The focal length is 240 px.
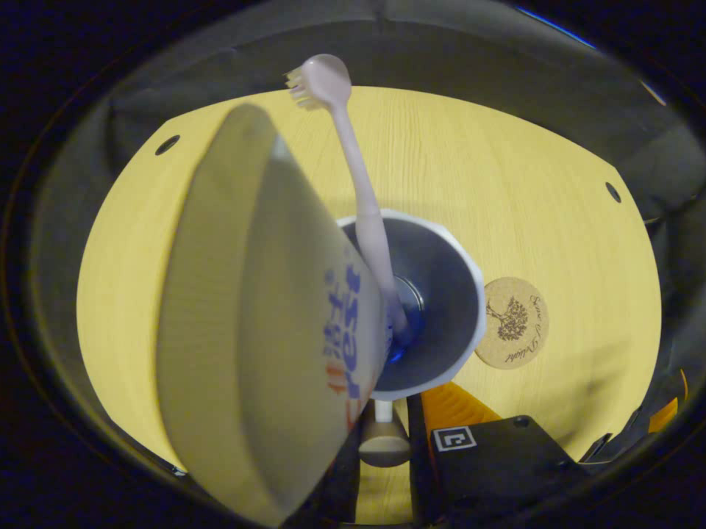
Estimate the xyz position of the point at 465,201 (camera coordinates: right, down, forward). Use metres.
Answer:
(0.119, -0.079, 0.225)

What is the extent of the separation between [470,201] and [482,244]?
2.28 inches

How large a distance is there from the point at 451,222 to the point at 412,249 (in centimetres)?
12.5

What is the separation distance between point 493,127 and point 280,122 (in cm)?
33.7

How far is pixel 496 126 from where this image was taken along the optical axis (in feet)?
0.904

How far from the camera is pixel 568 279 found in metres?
0.193

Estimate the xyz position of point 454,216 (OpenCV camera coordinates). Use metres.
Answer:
(0.102, -0.057, 0.220)

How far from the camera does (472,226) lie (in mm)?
215

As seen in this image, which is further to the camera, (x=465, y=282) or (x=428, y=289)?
(x=428, y=289)

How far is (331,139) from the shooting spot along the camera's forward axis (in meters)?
0.257

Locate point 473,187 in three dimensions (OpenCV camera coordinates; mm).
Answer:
(134, -102, 231)

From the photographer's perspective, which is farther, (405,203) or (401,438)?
(405,203)

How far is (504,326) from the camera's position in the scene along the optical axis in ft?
0.592

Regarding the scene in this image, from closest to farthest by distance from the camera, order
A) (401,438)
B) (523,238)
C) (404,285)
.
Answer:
(401,438) → (404,285) → (523,238)

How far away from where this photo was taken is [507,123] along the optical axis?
0.283 m

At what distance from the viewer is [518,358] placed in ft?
0.558

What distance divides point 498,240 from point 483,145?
6.89 inches

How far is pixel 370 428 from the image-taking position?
8.0 centimetres

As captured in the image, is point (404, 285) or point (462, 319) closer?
point (462, 319)

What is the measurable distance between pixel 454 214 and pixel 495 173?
0.349 feet

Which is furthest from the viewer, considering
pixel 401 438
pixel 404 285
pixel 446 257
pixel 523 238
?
pixel 523 238

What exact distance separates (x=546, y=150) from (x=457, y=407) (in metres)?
0.461

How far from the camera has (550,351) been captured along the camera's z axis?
0.554 ft
